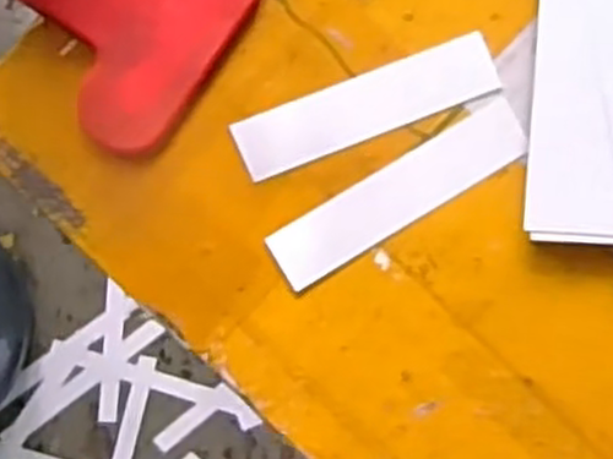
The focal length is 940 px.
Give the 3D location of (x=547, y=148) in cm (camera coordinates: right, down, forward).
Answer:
(7.5, -2.5, 28.9)

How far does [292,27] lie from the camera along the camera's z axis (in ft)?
0.977

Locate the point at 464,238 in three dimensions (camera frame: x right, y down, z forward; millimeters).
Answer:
(50, 3, 298)

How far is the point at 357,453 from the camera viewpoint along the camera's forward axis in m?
0.295

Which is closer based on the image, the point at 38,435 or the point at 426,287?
the point at 426,287

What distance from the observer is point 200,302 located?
294 millimetres

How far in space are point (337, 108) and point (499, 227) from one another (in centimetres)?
6.4

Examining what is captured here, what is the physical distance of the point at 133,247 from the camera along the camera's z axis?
0.294 meters

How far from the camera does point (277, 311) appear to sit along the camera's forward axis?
29.6 cm

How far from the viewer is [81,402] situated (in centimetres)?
101.4

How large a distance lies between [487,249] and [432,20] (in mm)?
75

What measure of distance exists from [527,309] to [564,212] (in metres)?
0.034

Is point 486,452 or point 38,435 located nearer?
point 486,452

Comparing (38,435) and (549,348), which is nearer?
(549,348)

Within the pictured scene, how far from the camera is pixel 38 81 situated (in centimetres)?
29.5

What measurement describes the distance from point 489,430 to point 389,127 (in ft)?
0.334

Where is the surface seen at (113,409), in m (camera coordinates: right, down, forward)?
(-0.208, 0.194, 1.013)

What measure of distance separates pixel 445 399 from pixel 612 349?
0.185 ft

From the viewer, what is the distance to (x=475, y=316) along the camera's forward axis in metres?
0.298

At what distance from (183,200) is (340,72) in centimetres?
6.4

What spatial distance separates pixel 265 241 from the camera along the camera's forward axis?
29.4 centimetres
